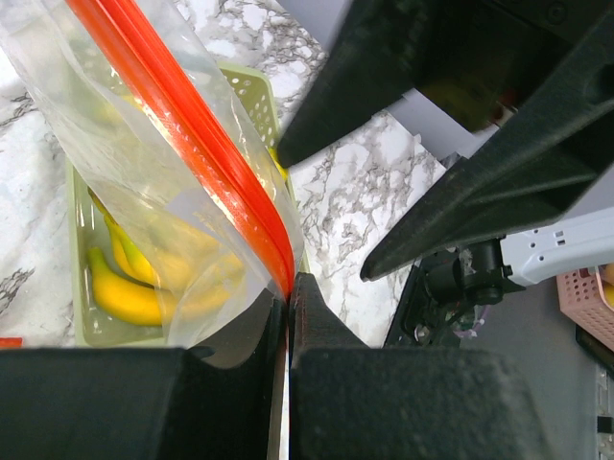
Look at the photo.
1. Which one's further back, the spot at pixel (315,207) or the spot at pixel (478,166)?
The spot at pixel (315,207).
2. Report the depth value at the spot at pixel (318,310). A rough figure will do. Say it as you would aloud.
Four inches.
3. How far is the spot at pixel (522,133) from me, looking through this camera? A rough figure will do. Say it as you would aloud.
Four inches.
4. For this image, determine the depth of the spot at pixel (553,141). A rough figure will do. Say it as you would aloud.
Four inches.
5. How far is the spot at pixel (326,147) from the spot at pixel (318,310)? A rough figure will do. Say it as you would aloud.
Three inches.
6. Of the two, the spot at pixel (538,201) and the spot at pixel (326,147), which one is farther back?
The spot at pixel (326,147).
